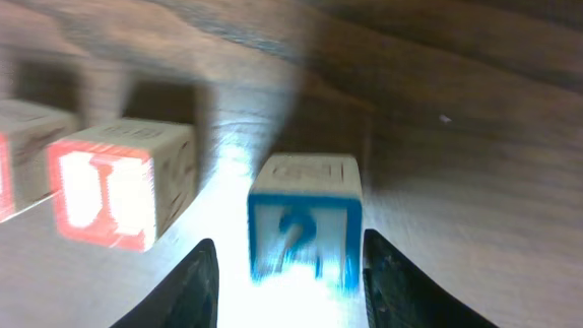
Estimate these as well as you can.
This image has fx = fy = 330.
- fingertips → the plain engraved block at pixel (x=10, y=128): 3.5 inches.
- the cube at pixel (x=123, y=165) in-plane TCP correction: Left 1.6 inches / up 1.2 inches.
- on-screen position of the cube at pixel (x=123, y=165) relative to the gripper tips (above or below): Above.
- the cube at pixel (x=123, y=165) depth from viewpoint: 3.4 inches.
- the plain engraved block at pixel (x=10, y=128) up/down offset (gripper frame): Up 1.4 inches.
